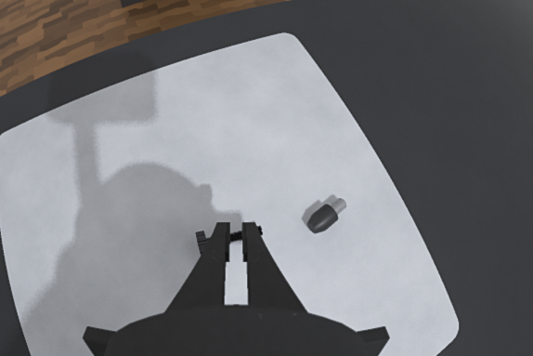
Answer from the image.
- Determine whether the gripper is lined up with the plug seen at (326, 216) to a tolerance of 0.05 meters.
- No
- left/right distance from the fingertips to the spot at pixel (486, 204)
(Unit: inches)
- 10.3 inches right
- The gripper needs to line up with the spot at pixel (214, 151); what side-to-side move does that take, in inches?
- 0.7 inches left
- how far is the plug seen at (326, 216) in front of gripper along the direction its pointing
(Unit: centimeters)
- 5.2 centimeters
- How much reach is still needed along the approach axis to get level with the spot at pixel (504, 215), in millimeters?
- 59 millimeters
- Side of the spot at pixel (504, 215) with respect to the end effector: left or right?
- Right
